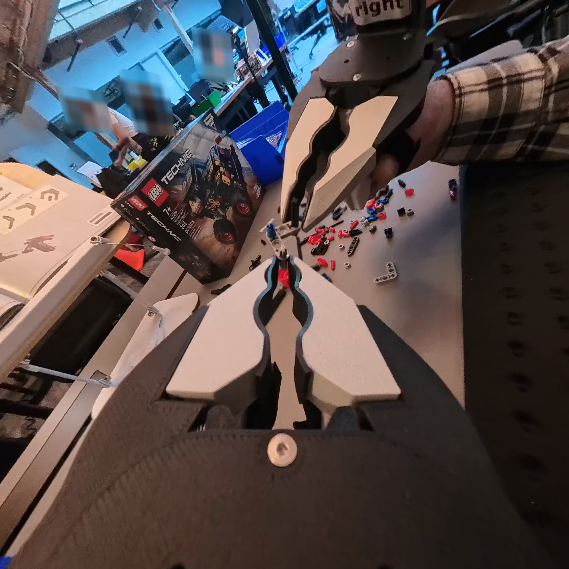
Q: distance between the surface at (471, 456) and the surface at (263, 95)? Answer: 137.5 inches.
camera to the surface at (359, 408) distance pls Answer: 2.4 inches.
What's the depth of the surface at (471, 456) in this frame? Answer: 2.0 inches.
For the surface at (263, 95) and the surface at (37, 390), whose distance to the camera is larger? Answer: The surface at (263, 95).
